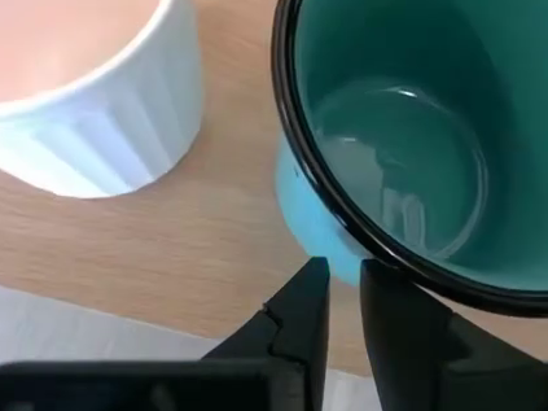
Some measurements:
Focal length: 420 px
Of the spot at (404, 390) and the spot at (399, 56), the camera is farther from the spot at (399, 56).
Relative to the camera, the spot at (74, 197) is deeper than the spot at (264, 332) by 11 centimeters.
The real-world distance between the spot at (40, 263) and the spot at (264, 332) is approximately 14 centimeters.
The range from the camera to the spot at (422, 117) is 17 centimeters.
